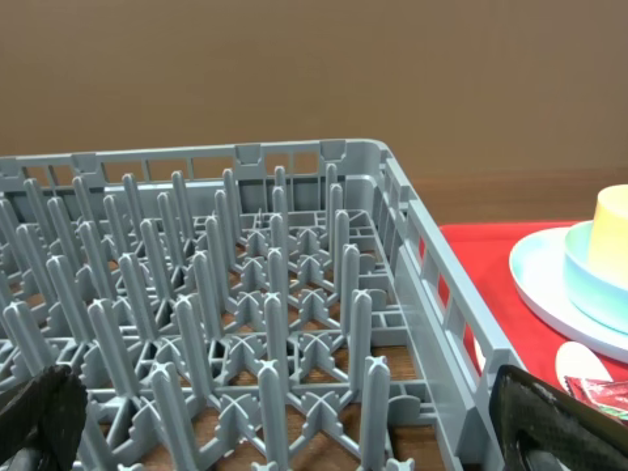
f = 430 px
After spinning the image a half circle, would the red tray at 480,242 lie left or right of centre?
a. right
b. left
b. left
On a centred gripper, which side is a bumper pad against the red tray at 480,242 least needed, right or left?
a. left
b. right
a. left
